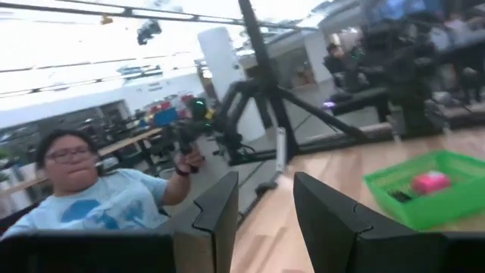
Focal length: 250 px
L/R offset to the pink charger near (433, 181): right by 29 centimeters
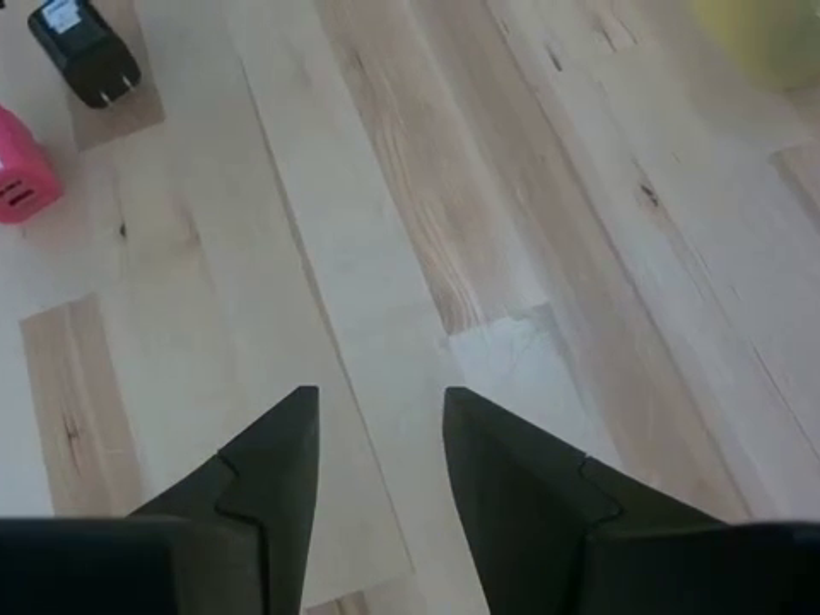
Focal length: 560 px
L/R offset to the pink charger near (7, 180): left by 15 centimeters
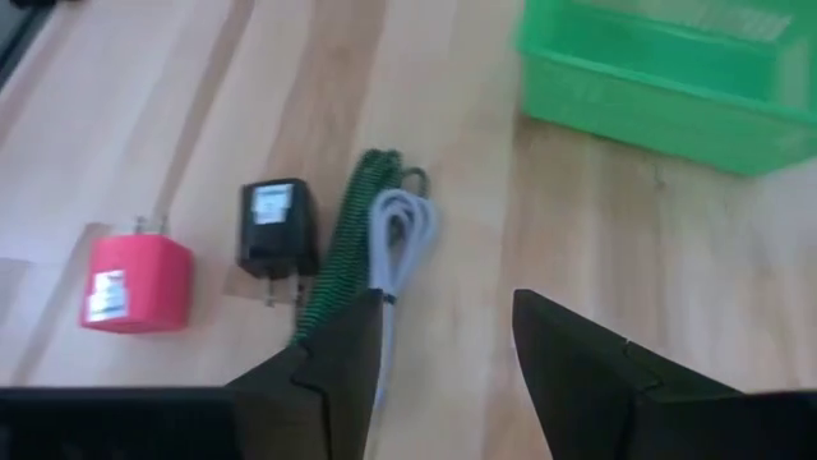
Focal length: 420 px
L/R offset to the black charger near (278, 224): left by 7 centimeters
